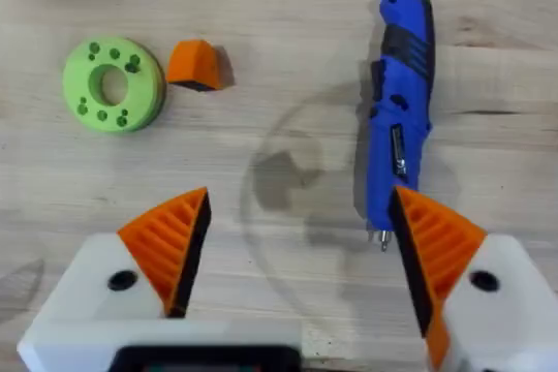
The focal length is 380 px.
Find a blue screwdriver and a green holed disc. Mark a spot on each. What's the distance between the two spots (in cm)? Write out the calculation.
Blue screwdriver: pixel (403, 71), depth ≈ 31.8 cm
Green holed disc: pixel (104, 53), depth ≈ 34.3 cm
Offset across the image ≈ 26.5 cm
Depth offset = 34.3 − 31.8 = 2.5 cm
Straight-line distance = √(offset across the image² + depth offset²) = √(26.5² + 2.5²) = 26.6 cm
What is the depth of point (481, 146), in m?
0.36
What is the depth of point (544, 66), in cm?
34.7
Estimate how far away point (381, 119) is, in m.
0.32
